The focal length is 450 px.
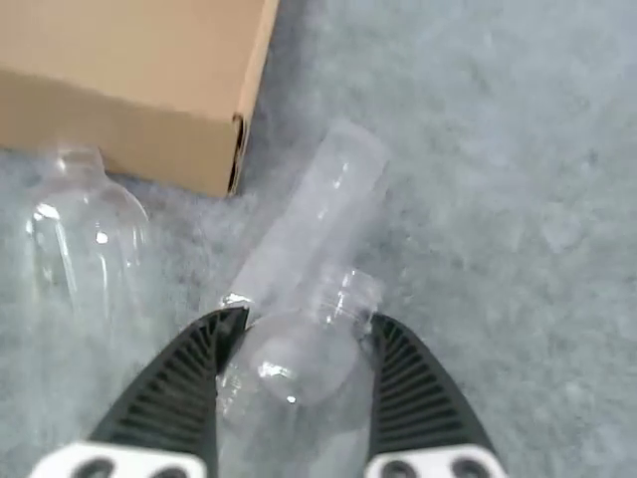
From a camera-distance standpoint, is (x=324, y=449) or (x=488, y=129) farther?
(x=488, y=129)

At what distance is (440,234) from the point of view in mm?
212

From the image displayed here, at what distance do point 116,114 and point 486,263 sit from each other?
167 mm

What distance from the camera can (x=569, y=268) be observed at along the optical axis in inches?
8.75

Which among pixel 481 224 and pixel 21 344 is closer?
pixel 21 344

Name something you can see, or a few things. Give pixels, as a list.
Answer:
- cardboard box (130, 71)
- clear plastic bottle (296, 370)

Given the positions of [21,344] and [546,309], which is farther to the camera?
[546,309]

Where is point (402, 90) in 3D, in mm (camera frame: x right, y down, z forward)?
(40, -80, 240)

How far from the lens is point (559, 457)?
18.4 centimetres

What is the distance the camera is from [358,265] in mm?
194

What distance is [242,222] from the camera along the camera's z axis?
0.620 ft

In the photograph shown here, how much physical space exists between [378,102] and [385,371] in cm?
16.4

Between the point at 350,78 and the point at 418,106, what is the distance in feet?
0.127

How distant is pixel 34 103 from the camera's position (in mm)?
154

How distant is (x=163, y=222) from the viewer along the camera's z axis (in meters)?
0.181

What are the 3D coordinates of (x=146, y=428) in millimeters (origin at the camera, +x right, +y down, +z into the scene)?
(-33, 35, 82)

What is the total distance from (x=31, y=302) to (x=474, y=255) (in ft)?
0.597

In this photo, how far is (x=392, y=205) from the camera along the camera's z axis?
0.211 metres
